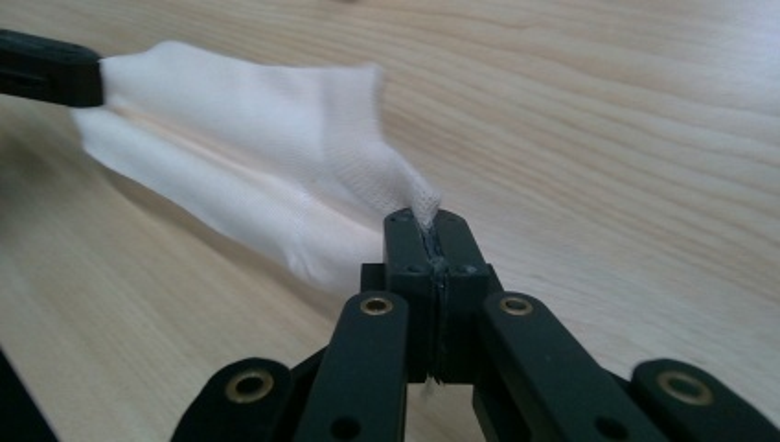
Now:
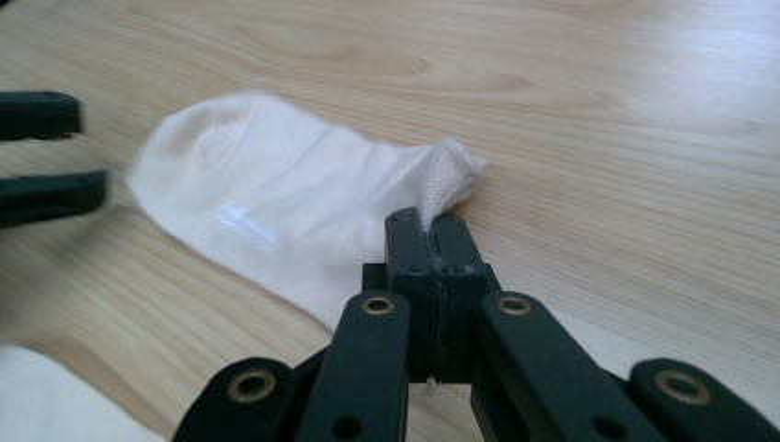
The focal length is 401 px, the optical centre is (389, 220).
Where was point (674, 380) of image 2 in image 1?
on the gripper
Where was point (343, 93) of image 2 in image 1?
out of view
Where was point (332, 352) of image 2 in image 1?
on the gripper
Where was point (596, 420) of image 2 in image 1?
on the gripper
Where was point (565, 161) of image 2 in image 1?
out of view
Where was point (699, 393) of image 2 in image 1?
on the gripper
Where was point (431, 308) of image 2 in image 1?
on the gripper
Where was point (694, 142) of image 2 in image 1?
out of view
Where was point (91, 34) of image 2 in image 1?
out of view
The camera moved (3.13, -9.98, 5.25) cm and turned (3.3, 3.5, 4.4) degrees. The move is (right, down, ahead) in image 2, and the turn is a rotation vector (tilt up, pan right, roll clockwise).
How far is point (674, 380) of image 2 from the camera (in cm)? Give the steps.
Match in image 1: it moves with the camera, so can't triangulate
Estimated depth ≈ 5.6 cm
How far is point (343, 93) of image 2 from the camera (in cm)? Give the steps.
Match in image 1: out of view, so can't triangulate
Estimated depth ≈ 20.3 cm
